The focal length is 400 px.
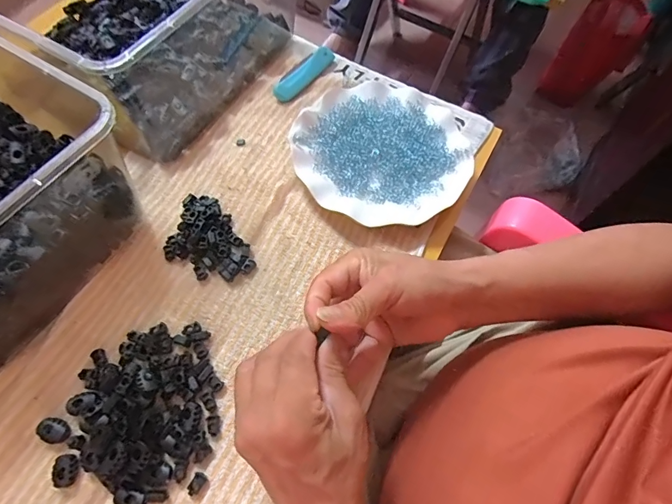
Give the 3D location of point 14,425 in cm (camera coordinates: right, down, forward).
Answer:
(-24.7, 13.3, 31.0)

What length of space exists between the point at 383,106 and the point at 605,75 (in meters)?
1.092

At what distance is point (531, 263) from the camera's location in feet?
1.064

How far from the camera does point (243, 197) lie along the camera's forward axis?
16.37 inches

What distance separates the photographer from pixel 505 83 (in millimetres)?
1084

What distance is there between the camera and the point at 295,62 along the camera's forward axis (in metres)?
0.507

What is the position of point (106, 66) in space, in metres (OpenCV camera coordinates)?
(-0.167, -0.136, 0.294)

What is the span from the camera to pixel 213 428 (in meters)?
0.319

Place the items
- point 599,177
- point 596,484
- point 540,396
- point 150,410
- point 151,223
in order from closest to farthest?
1. point 596,484
2. point 540,396
3. point 150,410
4. point 151,223
5. point 599,177

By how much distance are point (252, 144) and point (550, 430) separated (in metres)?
0.378

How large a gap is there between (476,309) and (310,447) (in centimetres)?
16.9

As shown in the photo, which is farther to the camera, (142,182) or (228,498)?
(142,182)

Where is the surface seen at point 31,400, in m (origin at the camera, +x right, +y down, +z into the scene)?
(-0.241, 0.117, 0.319)

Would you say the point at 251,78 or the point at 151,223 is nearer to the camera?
the point at 151,223

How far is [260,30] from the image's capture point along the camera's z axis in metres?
0.501

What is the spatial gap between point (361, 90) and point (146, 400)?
37.6 cm

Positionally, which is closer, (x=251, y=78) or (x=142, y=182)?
(x=142, y=182)

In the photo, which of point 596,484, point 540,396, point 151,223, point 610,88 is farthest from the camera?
point 610,88

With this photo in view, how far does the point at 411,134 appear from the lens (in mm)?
436

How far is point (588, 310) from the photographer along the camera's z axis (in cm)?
34.6

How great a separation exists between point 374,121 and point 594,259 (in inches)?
9.92

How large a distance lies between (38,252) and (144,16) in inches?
14.13

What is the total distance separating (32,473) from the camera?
302mm
